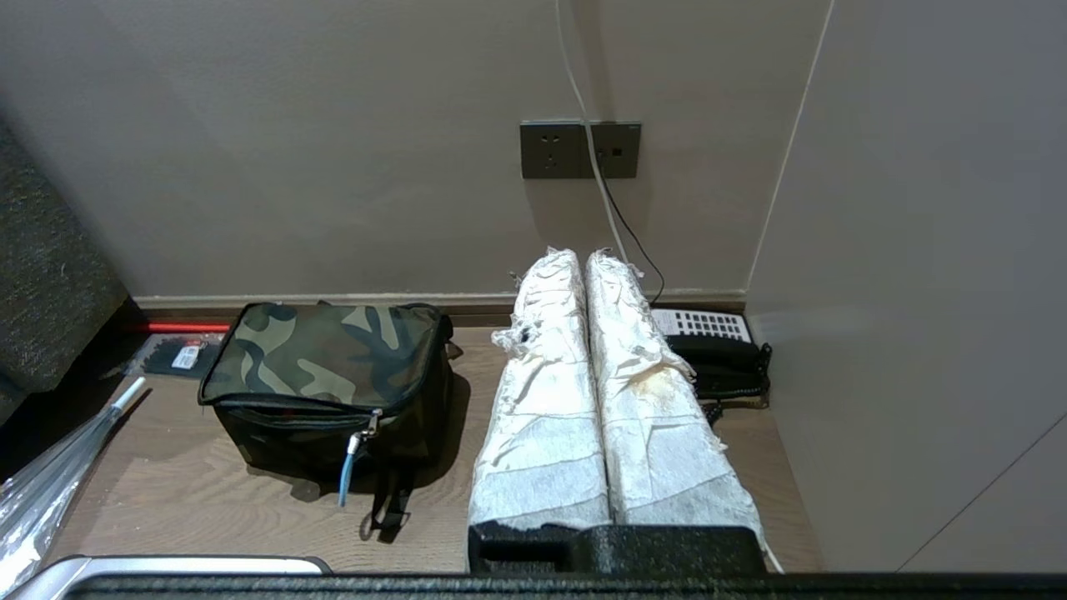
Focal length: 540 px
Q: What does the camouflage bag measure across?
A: roughly 36 cm
